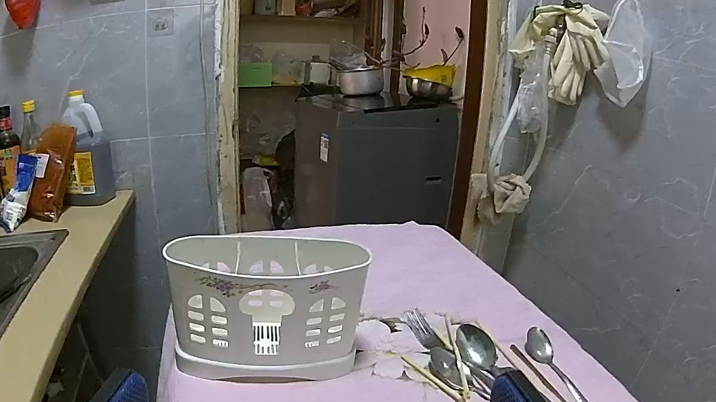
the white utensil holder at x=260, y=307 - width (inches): 7
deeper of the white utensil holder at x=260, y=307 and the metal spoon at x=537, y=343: metal spoon
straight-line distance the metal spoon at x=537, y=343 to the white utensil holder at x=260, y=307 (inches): 12
